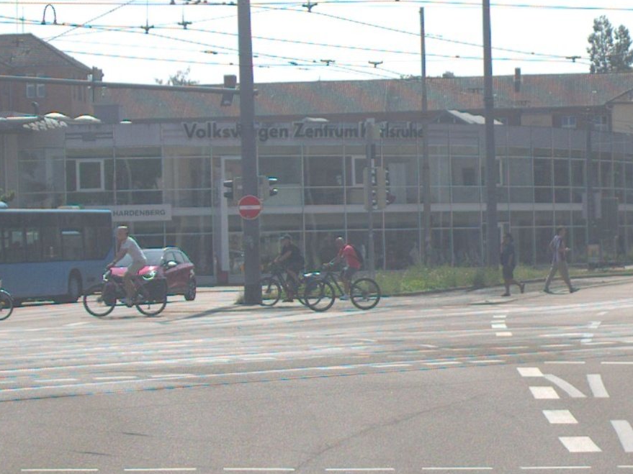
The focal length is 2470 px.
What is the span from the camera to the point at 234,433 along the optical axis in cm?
2052

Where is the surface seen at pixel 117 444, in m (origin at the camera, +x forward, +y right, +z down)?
(19.62, -1.58, 1.64)

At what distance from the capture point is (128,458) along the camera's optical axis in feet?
58.8

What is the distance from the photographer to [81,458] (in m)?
18.2

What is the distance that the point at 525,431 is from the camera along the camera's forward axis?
20663mm

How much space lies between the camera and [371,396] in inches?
974

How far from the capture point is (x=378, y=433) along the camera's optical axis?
20683mm

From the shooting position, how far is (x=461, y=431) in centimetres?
2088

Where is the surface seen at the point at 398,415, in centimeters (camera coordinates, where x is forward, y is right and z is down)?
(2247, 75, 162)

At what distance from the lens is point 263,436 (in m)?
20.3

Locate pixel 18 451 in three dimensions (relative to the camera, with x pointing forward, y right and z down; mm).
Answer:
(18876, -2284, 1631)

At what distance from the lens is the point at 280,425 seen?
21376 mm
